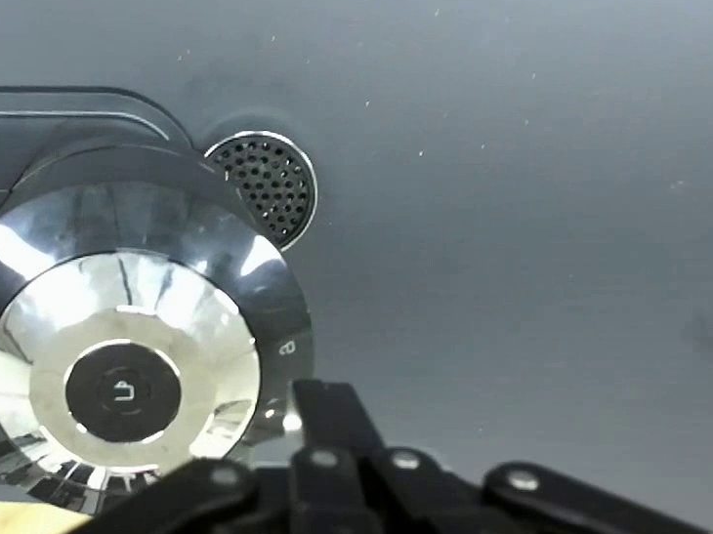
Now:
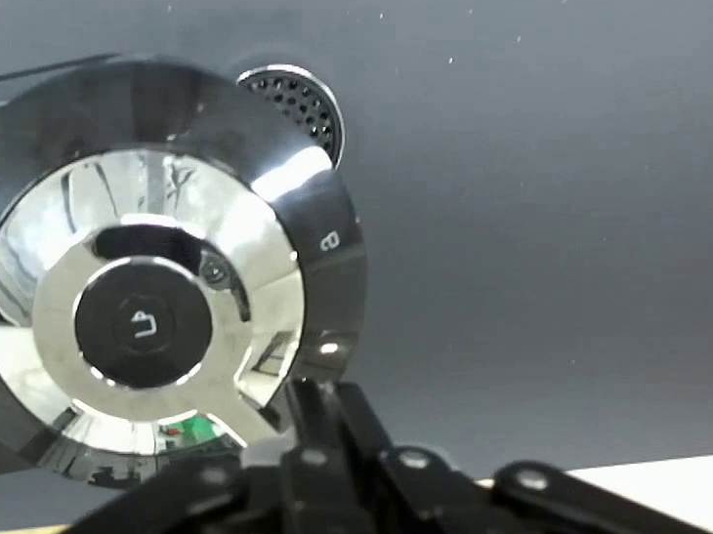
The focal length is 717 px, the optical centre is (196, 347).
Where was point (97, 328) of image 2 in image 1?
[84, 389]
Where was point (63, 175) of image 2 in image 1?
[79, 263]
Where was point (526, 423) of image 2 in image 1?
hidden
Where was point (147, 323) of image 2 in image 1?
[127, 391]
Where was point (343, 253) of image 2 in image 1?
[294, 357]
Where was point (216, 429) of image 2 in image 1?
hidden
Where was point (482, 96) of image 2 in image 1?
[443, 187]
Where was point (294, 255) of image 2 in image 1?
[255, 355]
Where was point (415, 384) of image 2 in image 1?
hidden
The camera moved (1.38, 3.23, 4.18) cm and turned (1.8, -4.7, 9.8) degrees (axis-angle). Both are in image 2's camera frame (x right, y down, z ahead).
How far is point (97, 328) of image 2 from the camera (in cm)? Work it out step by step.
Same point in image 1: (84, 389)
Lens distortion: small
Corrected for the turn = (84, 389) rotated by (-1.8, 4.7, -9.8) degrees = (154, 424)
Parallax in y = 424 - 328 = 96 px
Pixels from centre = 424 - 347 = 77 px
Depth = (focal length * move down - pixels from centre * move ahead) / parallax = (717 * 3.23 - 77 * 4.18) / 96 = (2315.91 - 321.86) / 96 = 1994.05 / 96 = 20.8 cm
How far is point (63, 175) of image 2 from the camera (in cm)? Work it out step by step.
Same point in image 1: (79, 263)
Lens distortion: small
Corrected for the turn = (79, 263) rotated by (-1.8, 4.7, -9.8) degrees = (128, 302)
Parallax in y = 302 - 175 = 127 px
Pixels from centre = 302 - 347 = -45 px
Depth = (focal length * move down - pixels from centre * move ahead) / parallax = (717 * 3.23 - (-45) * 4.18) / 127 = (2315.91 - (-188.1)) / 127 = 2504.01 / 127 = 19.7 cm
